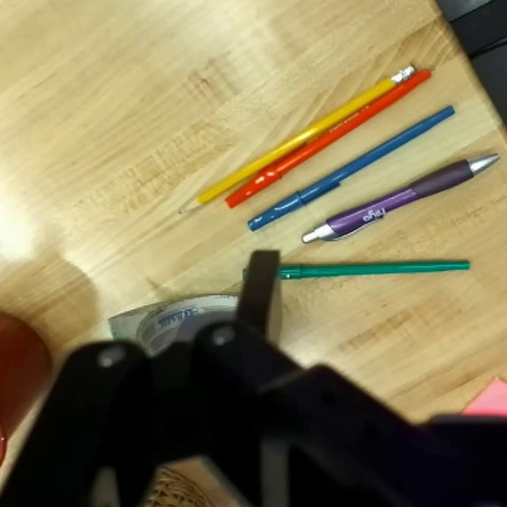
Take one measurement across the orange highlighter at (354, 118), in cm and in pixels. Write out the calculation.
Physical span ≈ 15.2 cm
Endpoints: (227, 203), (428, 69)
Apparent span = √((428 - 227)² + (203 - 69)²) = 242 px
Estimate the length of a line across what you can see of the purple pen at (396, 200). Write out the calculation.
Physical span ≈ 13.7 cm
Endpoints: (302, 242), (498, 155)
Apparent span = √((498 - 302)² + (242 - 155)²) = 214 px
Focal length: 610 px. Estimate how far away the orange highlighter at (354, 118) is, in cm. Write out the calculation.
Distance from the camera = focal length · physical span / apparent span = 610 · 15.2 / 242 = 38.3 cm
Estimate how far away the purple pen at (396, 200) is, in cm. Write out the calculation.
Distance from the camera = focal length · physical span / apparent span = 610 · 13.7 / 214 = 39.1 cm
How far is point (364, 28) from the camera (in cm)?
36.8
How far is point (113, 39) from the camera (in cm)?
36.8
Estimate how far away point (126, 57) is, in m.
0.37
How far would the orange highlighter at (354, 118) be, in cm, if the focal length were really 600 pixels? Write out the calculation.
Distance from the camera = focal length · physical span / apparent span = 600 · 15.2 / 242 = 37.7 cm
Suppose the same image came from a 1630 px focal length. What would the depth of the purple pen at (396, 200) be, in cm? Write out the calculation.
Distance from the camera = focal length · physical span / apparent span = 1630 · 13.7 / 214 = 104.4 cm
